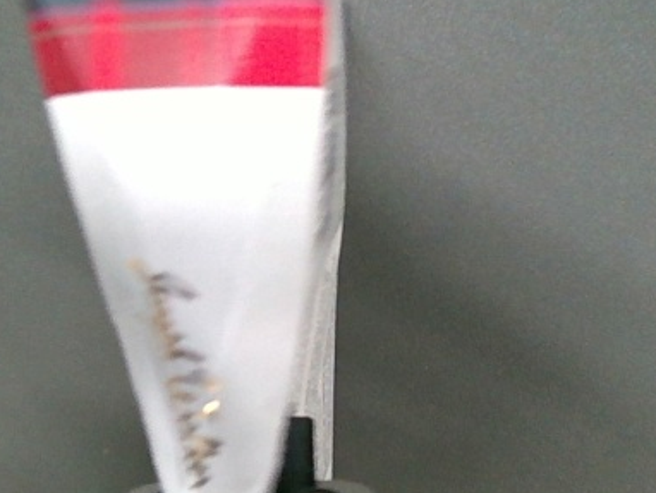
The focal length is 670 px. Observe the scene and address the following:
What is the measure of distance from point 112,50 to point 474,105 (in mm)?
104

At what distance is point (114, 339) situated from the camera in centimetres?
20.8

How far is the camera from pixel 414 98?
0.589 ft

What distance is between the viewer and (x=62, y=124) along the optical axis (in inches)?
4.29

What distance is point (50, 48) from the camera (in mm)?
107

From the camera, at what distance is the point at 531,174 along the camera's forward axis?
18.4cm

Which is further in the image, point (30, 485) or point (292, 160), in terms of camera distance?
point (30, 485)

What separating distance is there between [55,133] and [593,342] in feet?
0.55

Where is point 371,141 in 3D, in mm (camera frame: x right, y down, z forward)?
(12, -29, 183)

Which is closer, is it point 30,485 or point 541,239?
point 541,239

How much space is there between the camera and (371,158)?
18.4cm

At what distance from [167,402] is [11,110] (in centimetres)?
12.2

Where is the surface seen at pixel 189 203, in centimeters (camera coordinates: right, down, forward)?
(-2.3, -0.7, 10.9)

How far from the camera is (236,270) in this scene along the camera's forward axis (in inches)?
4.38

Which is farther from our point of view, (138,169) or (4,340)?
(4,340)

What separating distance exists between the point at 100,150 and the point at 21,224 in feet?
0.35

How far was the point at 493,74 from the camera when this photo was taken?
17.7 centimetres
